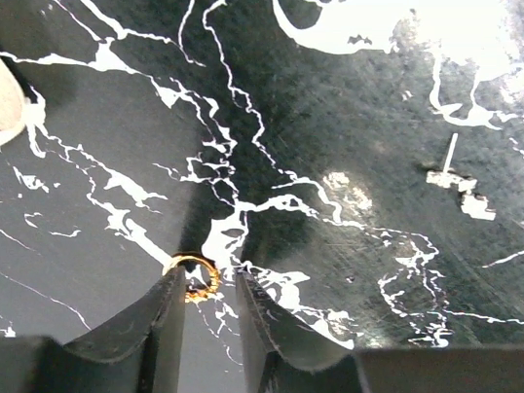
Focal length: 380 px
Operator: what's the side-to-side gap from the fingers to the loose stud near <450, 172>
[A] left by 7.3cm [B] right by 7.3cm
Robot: [B]
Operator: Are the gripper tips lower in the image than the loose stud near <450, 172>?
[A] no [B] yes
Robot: [B]
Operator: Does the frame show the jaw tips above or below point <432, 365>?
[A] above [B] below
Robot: [A]
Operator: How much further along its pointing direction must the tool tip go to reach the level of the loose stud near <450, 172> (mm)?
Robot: 7mm.
